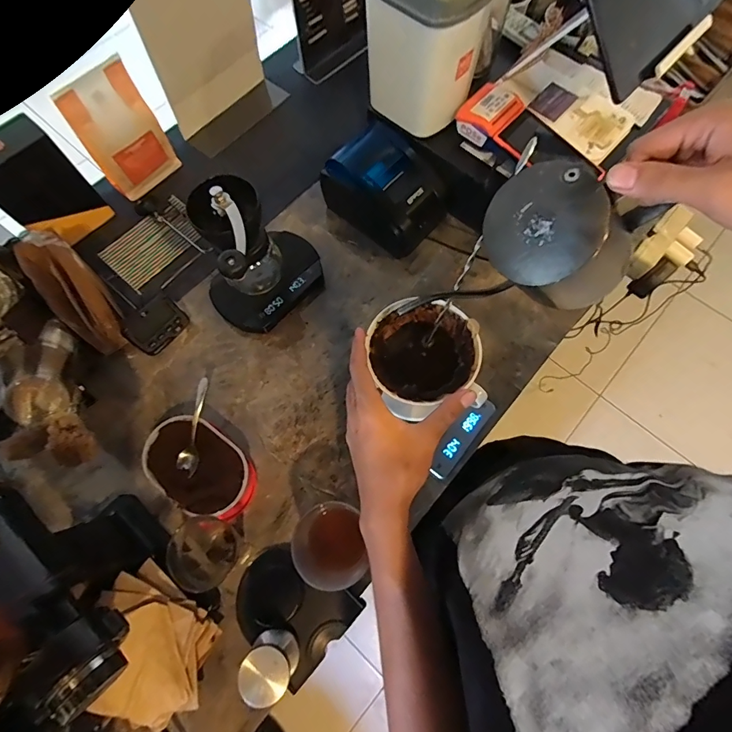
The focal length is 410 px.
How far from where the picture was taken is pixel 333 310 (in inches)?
26.04

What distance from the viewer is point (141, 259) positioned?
0.636 m

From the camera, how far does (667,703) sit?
16.3 cm

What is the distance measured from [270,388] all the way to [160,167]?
44.4cm

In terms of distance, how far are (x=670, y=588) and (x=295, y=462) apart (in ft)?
1.484

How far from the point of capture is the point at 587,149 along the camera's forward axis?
0.598 m

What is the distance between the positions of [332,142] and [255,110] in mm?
163

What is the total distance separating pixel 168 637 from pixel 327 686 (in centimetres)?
111.0

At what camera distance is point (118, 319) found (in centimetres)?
59.8

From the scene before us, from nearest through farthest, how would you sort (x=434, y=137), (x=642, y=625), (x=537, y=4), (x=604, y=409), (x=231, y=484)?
(x=642, y=625) → (x=231, y=484) → (x=434, y=137) → (x=537, y=4) → (x=604, y=409)

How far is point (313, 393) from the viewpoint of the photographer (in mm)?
613

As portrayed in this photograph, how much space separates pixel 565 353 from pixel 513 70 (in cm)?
115.6

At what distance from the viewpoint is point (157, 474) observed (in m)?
0.532

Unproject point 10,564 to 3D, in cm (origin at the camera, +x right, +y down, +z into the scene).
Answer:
(-31.2, 17.4, 36.1)

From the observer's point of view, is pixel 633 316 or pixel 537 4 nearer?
pixel 537 4

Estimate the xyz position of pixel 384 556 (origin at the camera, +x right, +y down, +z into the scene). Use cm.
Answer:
(1.6, 16.3, 35.2)

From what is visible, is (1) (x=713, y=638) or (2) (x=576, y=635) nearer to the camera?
(1) (x=713, y=638)

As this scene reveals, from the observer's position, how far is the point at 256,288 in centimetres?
63.8

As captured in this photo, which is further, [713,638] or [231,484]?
[231,484]

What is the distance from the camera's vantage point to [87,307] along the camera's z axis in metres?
0.592

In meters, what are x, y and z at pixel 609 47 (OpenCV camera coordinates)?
(0.256, -0.335, 0.433)

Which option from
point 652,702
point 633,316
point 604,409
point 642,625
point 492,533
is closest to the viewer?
point 652,702

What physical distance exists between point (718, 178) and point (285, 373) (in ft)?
1.701
